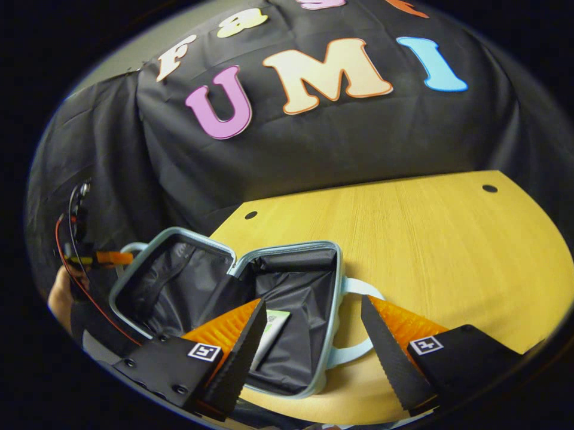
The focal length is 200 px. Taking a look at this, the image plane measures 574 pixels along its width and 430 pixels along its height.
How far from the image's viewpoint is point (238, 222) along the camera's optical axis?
2.339ft

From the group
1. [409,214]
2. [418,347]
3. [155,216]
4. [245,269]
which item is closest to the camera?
[418,347]

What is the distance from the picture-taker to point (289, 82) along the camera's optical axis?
0.489m

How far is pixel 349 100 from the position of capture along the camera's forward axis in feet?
1.582

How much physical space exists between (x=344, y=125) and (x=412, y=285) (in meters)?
0.554

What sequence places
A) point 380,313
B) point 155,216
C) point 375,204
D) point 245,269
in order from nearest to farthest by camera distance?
point 380,313 < point 245,269 < point 375,204 < point 155,216

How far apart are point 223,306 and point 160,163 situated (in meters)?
0.878

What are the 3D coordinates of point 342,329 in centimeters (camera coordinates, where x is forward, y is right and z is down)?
(25.8, 8.7, 21.8)

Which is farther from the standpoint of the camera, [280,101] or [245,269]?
[280,101]

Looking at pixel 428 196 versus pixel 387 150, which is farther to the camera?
pixel 387 150

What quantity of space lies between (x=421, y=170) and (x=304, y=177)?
0.438 metres

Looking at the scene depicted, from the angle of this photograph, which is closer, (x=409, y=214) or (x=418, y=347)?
(x=418, y=347)

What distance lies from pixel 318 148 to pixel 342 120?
137 millimetres

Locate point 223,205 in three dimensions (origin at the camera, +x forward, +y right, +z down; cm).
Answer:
(86.2, -29.5, -5.0)

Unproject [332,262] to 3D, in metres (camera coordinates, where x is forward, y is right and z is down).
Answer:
(0.333, 0.081, 0.099)

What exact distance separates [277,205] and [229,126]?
394 millimetres

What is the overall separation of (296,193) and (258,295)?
0.488 meters

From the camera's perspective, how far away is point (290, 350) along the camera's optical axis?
232mm

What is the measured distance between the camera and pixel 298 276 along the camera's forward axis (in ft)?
1.209

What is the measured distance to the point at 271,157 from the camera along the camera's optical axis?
670 mm

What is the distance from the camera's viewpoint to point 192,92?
1.881ft

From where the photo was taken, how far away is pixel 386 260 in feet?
1.127

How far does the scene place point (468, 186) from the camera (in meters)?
0.421
